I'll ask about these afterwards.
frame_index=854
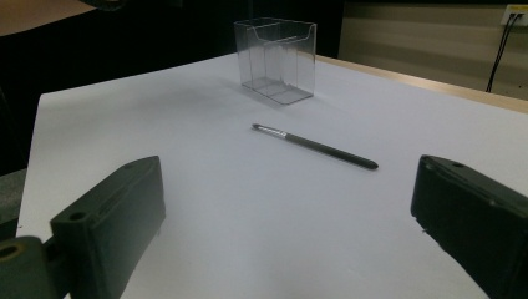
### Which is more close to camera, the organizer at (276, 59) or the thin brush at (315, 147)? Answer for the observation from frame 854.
the thin brush

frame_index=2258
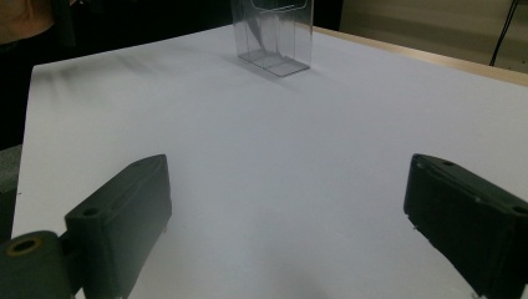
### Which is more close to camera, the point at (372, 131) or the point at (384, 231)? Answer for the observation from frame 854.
the point at (384, 231)

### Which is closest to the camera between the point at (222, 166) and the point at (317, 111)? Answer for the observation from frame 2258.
the point at (222, 166)

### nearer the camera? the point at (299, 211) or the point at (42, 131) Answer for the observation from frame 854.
the point at (299, 211)

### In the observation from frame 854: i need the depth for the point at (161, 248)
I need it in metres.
0.192 m

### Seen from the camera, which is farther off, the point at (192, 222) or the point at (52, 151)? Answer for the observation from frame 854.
the point at (52, 151)

